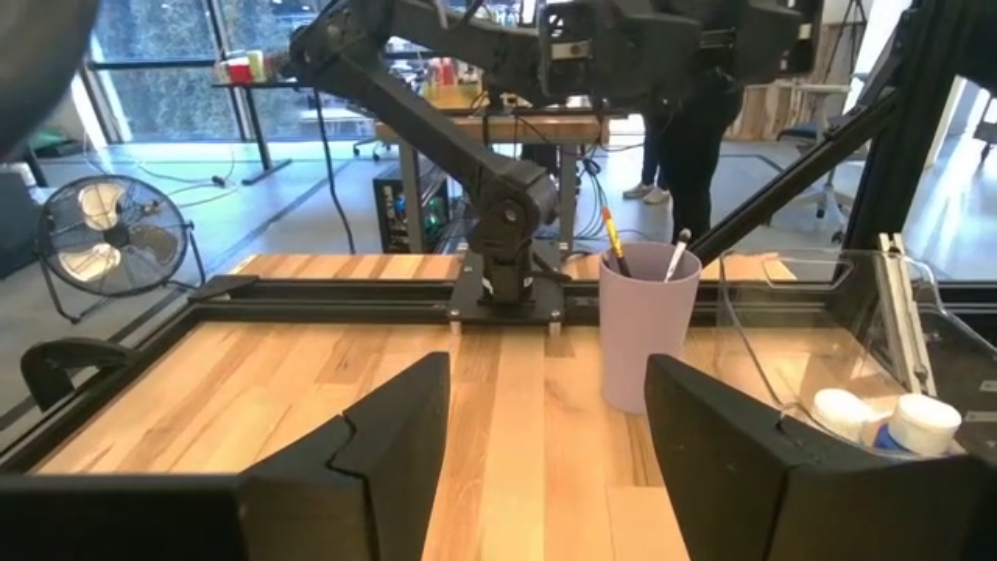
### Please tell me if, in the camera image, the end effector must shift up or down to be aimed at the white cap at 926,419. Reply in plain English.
Seen from the hand camera, aiming at the white cap at 926,419 calls for a shift down.

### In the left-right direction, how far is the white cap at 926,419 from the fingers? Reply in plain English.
Taken left-right from the claw, the white cap at 926,419 is located 21.5 centimetres to the right.

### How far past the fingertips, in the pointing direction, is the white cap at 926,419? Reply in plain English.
The white cap at 926,419 lies ahead of the gripper tips, along the gripper axis, by 13.0 centimetres.

